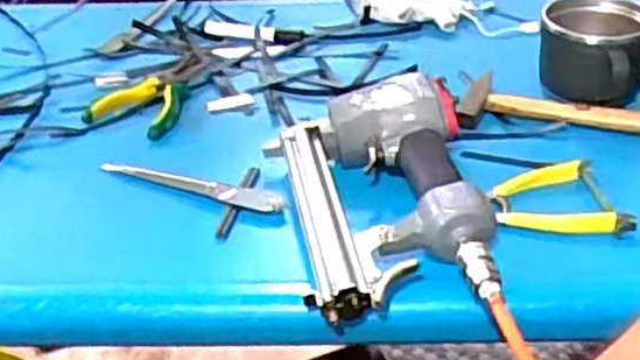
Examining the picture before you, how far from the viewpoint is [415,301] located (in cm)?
55.3

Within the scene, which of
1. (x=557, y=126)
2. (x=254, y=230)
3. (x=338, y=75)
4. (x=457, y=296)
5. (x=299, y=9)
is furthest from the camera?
(x=299, y=9)

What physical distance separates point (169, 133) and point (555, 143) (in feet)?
1.20

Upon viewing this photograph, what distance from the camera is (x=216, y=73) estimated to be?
2.870ft

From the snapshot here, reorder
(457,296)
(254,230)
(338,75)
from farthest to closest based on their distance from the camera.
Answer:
1. (338,75)
2. (254,230)
3. (457,296)

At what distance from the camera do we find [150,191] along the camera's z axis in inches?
26.61

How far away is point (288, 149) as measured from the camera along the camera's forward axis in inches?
26.57

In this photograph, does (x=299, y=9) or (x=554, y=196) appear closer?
(x=554, y=196)

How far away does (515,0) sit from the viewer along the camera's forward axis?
98.7cm

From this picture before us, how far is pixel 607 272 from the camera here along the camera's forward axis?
556mm

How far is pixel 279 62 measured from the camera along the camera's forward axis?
900mm

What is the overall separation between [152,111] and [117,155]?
0.08 meters

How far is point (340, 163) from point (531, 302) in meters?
0.22

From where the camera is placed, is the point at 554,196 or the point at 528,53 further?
the point at 528,53

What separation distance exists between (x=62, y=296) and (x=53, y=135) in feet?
0.82

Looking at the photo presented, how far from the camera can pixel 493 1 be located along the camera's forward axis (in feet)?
3.24

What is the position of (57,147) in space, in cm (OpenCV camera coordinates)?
(-25.2, -3.1, 75.7)

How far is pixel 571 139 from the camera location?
28.27 inches

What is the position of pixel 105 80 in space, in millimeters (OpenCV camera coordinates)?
(-237, -110, 870)

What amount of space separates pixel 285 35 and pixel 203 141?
231 millimetres

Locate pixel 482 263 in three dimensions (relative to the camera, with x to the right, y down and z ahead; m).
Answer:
(0.107, 0.056, 0.516)

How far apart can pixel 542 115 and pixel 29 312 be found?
1.596 ft

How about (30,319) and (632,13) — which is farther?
(632,13)
